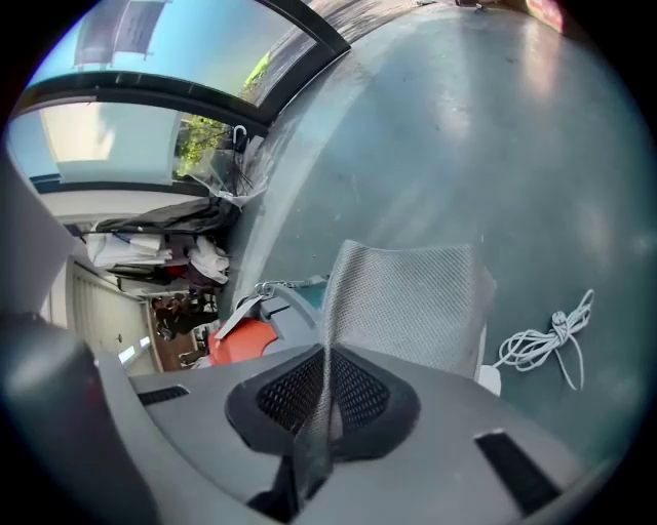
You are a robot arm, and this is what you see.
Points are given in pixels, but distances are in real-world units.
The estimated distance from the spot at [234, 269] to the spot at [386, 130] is 1445 millimeters.
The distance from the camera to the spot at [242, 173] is 929 millimeters.
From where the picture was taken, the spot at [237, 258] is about 1206 millimeters away.
